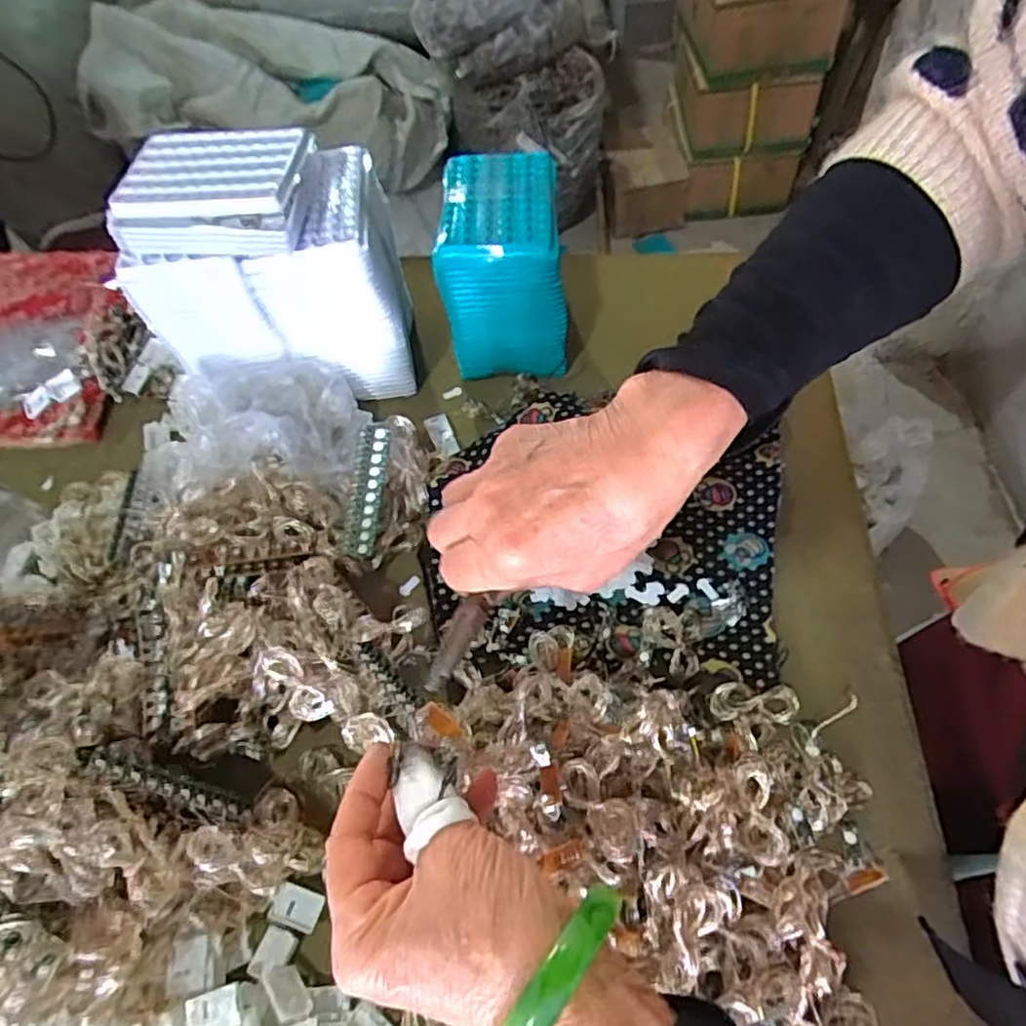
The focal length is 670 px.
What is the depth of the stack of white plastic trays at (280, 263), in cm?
54.3
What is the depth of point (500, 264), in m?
0.529
